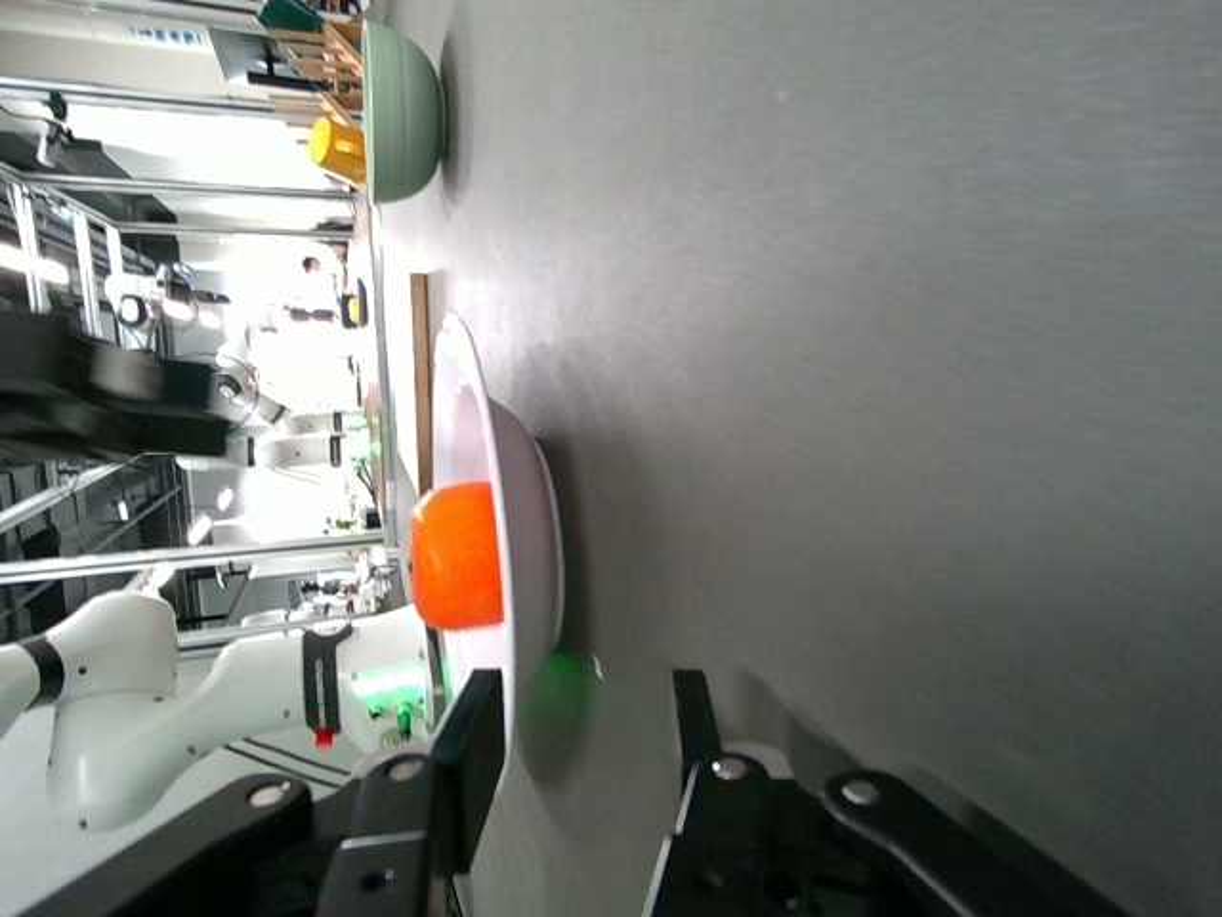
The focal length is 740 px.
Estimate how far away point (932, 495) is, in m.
0.11
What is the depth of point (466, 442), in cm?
39.5
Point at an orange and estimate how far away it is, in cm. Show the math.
Pixel: (455, 558)
Edge pixels: (447, 488), (461, 627)
Size in pixels = √((461 − 447)² + (627 − 488)²) = 140 px
True size ≈ 5.9 cm
Depth = focal length × true size ÷ size in pixels = 740 × 5.9 ÷ 140 = 31.2 cm
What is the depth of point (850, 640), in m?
0.13
